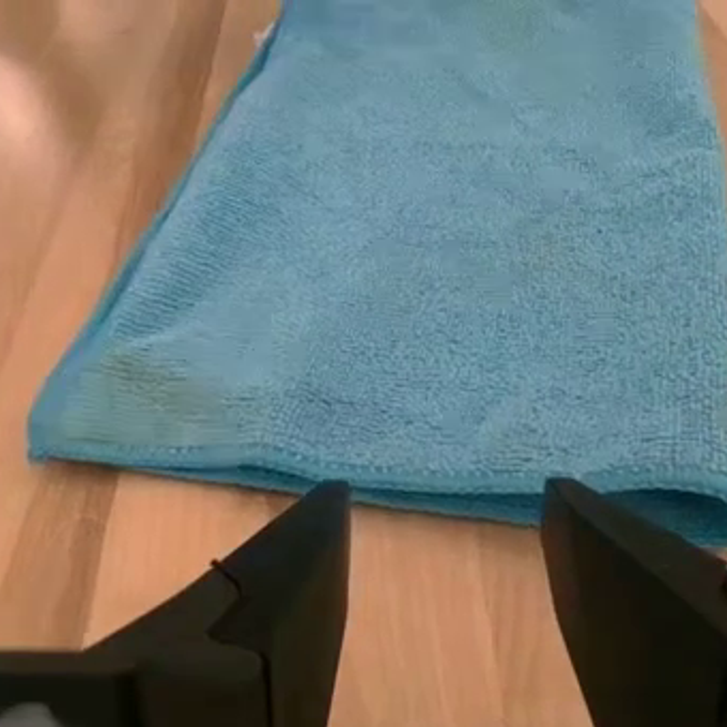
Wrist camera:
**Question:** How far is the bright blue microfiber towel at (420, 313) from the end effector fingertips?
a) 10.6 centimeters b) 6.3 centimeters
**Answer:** a) 10.6 centimeters

